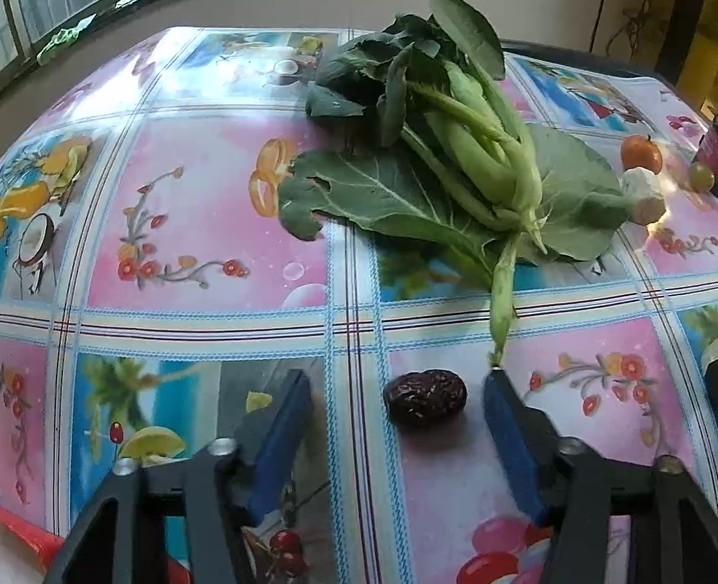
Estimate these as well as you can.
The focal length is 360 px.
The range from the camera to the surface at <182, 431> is 12 centimetres.
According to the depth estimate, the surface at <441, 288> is 14 centimetres from the camera.
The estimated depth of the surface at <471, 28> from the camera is 18 centimetres.
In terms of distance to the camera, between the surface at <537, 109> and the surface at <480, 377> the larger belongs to the surface at <537, 109>.
